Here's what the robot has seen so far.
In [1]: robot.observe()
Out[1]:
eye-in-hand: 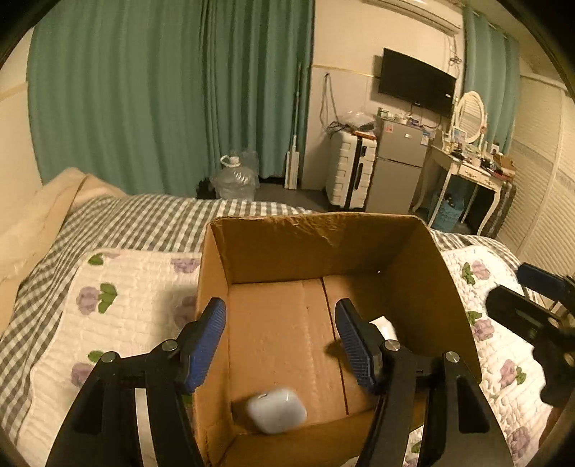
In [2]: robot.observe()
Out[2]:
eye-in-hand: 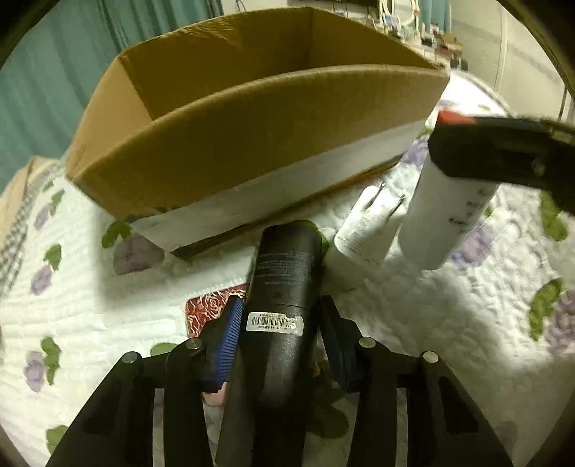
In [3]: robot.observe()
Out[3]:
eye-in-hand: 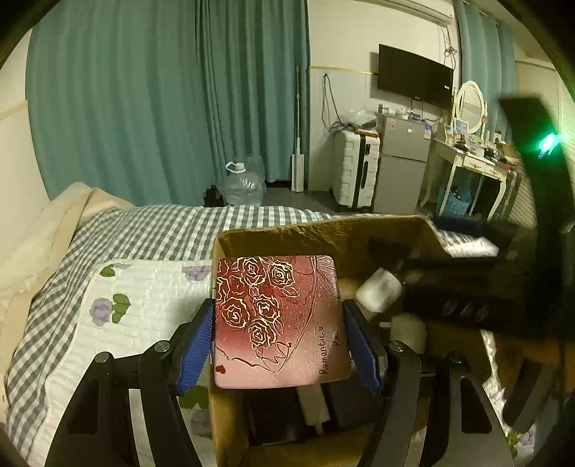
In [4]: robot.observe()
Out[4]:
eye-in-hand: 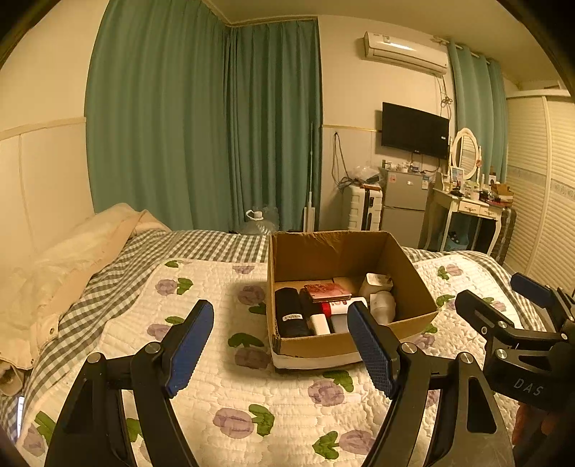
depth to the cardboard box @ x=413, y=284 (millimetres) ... 286
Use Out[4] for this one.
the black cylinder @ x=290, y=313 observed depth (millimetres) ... 324
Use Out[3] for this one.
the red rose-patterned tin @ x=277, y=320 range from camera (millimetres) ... 103
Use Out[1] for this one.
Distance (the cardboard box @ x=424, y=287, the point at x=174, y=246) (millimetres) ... 329
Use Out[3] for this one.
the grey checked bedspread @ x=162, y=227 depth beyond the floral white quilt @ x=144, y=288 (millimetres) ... 107
